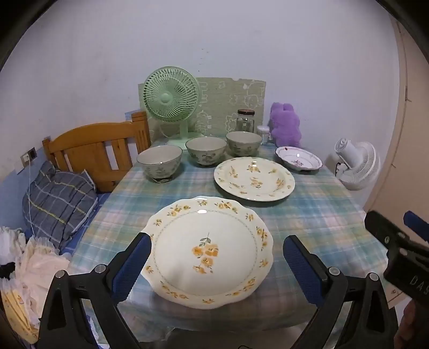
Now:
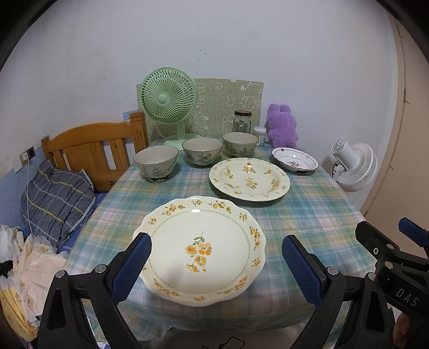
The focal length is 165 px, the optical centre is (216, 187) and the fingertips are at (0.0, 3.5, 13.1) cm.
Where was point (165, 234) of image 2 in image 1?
[171, 235]
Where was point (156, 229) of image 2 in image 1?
[161, 230]
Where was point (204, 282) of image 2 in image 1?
[210, 283]
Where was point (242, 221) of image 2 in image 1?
[249, 222]
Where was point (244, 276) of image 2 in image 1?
[252, 277]
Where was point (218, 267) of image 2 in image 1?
[225, 268]
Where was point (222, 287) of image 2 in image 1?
[231, 288]
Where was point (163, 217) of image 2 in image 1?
[169, 218]
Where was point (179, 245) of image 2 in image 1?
[185, 246]
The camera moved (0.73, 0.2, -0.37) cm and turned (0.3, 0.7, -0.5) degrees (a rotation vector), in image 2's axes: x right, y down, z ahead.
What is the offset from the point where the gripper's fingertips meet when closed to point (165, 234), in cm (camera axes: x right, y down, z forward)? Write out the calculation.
Match in image 1: (171, 235)
Lens distortion: small
With the camera's turn undone = (171, 235) rotated by (-0.3, -0.7, 0.5) degrees = (168, 236)
Parallax in x = 168 - 165 = 3 px, too small to triangulate
Depth ≈ 27.9 cm
Right of the camera ≈ -9.1 cm
Down from the camera ≈ 8.5 cm
From the fingertips = (right, down, depth) - fingertips = (-9.1, 8.5, 27.9) - (0.0, 3.5, 13.1) = (-9.1, 5.0, 14.8) cm
Between the fingers? no
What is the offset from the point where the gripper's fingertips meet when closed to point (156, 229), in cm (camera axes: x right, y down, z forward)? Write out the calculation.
Match in image 1: (161, 230)
Lens distortion: small
With the camera's turn undone = (161, 230) rotated by (-0.3, -0.7, 0.5) degrees = (158, 231)
Parallax in x = 158 - 156 = 2 px, too small to triangulate
Depth ≈ 28.0 cm
Right of the camera ≈ -10.9 cm
Down from the camera ≈ 7.6 cm
From the fingertips = (right, down, depth) - fingertips = (-10.9, 7.6, 28.0) - (0.0, 3.5, 13.1) = (-10.9, 4.1, 14.9) cm
Between the fingers? no
